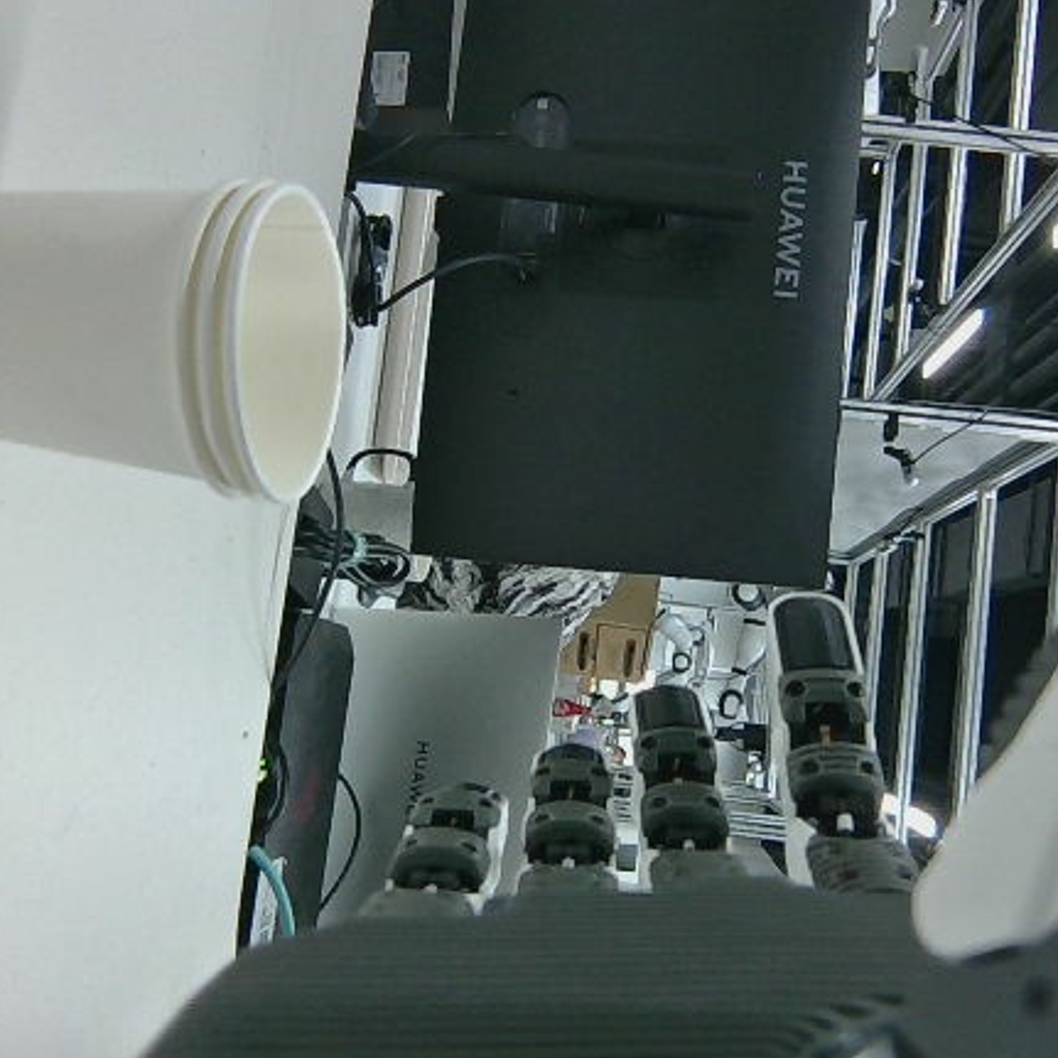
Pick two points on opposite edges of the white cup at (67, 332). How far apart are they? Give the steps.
Actual span ≈ 5.8 cm
Edge pixels: (67, 195), (67, 450)
Span in pixels = 450 - 195 = 255 px
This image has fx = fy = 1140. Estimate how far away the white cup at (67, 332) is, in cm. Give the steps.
Depth = focal length × actual span / span in pixels = 1140 × 5.8 / 255 = 25.9 cm
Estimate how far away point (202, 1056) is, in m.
0.085
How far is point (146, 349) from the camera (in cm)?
24.0
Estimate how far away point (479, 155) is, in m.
0.776
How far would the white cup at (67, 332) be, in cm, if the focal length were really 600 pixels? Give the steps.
Depth = focal length × actual span / span in pixels = 600 × 5.8 / 255 = 13.6 cm
